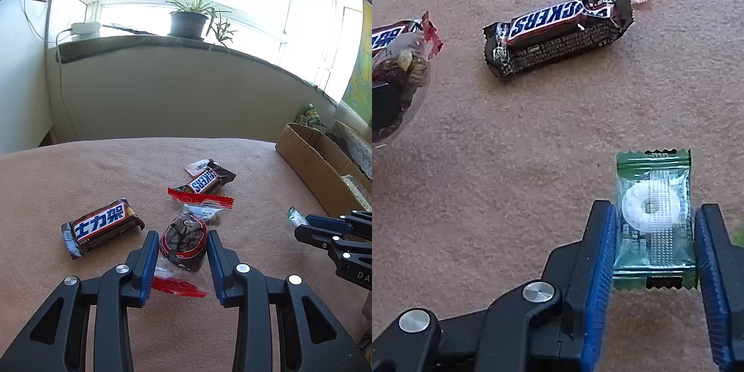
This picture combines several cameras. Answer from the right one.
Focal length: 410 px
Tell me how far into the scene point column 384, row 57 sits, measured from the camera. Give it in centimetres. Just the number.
15.7
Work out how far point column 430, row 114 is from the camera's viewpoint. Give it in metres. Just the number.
0.206
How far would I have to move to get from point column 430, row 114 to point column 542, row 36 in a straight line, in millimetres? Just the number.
72
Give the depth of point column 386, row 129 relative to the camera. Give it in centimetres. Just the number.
17.0
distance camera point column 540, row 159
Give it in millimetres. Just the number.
176
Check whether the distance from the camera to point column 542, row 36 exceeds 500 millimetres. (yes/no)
No
